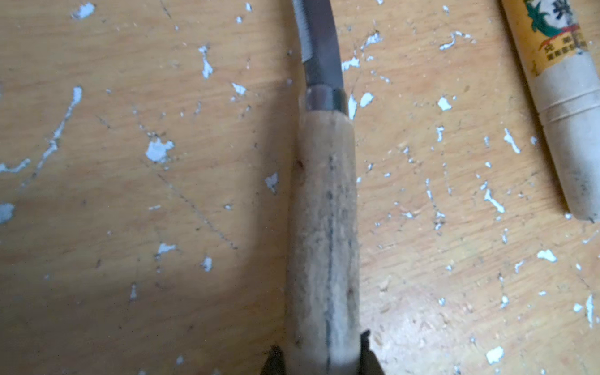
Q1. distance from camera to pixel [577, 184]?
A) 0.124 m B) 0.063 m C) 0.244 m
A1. A)

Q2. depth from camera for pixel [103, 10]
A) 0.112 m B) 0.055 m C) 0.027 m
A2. A)

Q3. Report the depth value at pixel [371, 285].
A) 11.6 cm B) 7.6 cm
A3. A)

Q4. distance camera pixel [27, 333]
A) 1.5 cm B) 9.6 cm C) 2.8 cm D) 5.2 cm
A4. B)

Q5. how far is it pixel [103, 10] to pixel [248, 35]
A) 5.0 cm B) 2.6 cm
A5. A)

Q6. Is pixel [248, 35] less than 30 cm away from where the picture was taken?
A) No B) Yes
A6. B)

